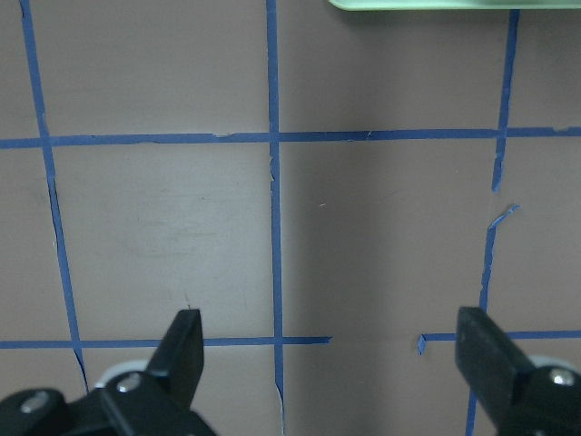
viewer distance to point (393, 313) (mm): 493
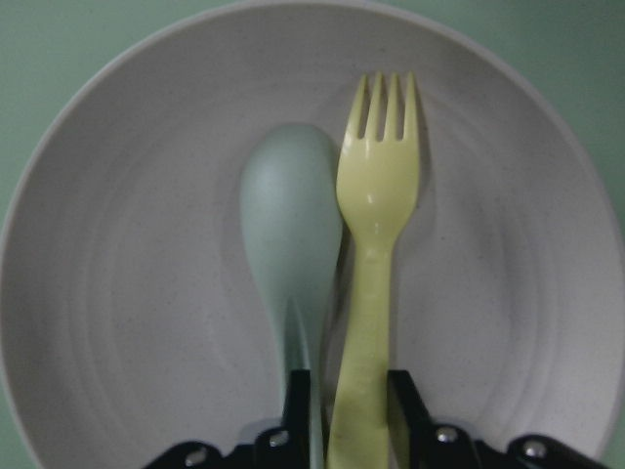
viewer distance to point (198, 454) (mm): 104
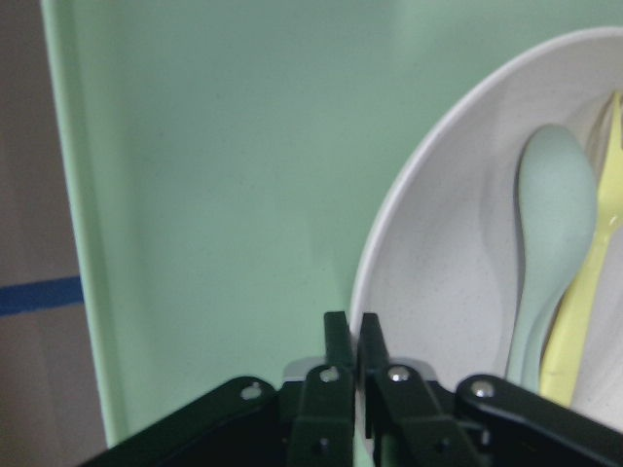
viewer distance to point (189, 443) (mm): 88
